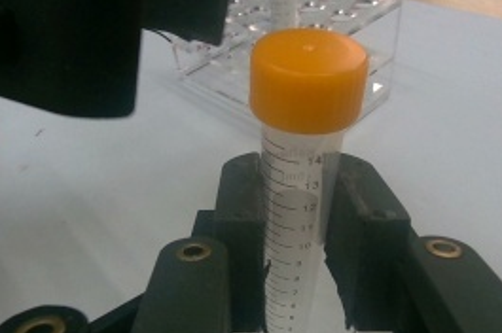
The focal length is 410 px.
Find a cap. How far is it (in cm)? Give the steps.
Pixel: (305, 67)
Edge pixels: (251, 81), (366, 81)
Size in the image = 366 - 251 = 115 px
Physical size ≈ 1.8 cm
Depth = focal length * physical size / size in the image = 410 * 1.8 / 115 = 6.4 cm
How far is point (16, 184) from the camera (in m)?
0.269
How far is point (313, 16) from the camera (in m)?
0.252
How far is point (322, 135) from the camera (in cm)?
6.8
